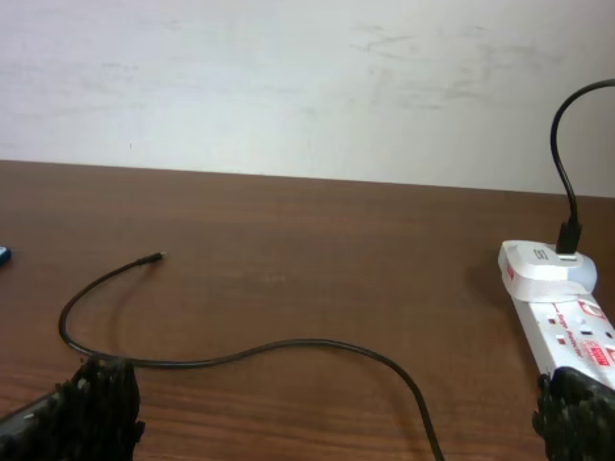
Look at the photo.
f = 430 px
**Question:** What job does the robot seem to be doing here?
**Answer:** Handling or plugging in a cable

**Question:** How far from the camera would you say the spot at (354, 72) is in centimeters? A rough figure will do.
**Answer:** 56 centimetres

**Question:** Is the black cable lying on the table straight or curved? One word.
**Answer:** Curved

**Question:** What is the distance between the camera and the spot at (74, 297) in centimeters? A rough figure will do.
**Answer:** 40 centimetres

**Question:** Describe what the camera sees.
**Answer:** A black cable lies across a brown wooden surface, with a white power strip holding a plugged-in USB adapter on the right and black gripper fingers at the bottom corners.

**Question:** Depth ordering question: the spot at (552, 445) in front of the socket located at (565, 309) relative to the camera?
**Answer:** yes

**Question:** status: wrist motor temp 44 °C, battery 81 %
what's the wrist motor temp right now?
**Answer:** The wrist motor is at 44 °C.

